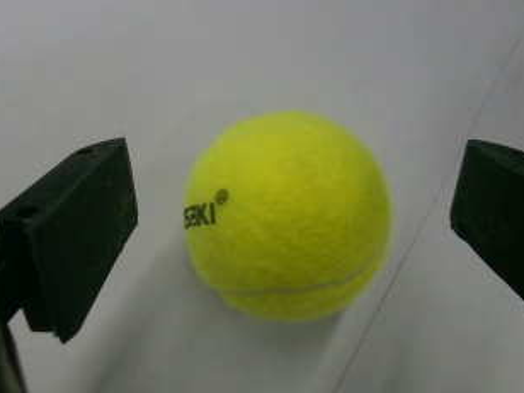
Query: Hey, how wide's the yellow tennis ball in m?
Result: The breadth of the yellow tennis ball is about 0.059m.
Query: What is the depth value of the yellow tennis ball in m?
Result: The picture puts the yellow tennis ball at a depth of 0.090m.
